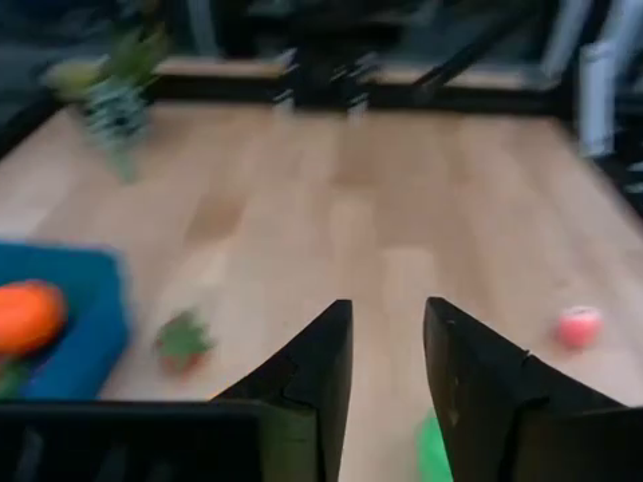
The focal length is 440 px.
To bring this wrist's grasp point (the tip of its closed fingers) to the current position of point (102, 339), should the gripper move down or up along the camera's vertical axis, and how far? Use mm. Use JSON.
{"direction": "down", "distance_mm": 43}

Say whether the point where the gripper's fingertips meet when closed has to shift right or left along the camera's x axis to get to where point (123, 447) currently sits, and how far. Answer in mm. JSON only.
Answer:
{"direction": "left", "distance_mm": 34}

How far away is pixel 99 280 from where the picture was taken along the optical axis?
31.3cm

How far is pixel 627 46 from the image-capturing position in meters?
0.610

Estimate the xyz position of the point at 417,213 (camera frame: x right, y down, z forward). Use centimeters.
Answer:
(10.1, -2.9, 44.8)

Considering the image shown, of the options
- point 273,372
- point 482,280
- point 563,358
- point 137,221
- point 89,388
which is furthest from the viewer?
point 137,221

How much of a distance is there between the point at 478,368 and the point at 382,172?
455 millimetres

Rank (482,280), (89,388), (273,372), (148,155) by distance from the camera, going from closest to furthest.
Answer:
(273,372)
(89,388)
(482,280)
(148,155)

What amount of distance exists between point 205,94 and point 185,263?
0.354m

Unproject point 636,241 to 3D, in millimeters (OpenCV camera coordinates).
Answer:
(320, 1, 416)

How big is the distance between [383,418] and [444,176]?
1.041 ft

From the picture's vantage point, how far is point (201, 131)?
0.581 m

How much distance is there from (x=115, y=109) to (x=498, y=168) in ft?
1.516

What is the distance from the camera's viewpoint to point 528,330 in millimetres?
331

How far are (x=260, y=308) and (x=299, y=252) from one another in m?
0.073

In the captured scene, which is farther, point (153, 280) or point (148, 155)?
point (148, 155)

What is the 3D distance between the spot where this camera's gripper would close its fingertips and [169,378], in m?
0.240

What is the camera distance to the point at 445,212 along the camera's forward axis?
45.0cm

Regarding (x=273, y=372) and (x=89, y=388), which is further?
(x=89, y=388)

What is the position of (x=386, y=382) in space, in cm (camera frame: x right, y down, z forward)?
(4.5, 9.8, 29.6)

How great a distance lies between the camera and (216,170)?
508 millimetres

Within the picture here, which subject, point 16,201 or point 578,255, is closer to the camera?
point 578,255

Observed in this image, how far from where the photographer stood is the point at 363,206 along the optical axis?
1.494 feet

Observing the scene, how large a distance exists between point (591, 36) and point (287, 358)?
0.665 meters

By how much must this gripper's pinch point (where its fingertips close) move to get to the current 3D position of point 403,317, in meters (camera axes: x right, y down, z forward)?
(0.048, 0.041, 0.233)

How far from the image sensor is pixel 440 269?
15.10 inches

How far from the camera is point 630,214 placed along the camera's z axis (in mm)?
450
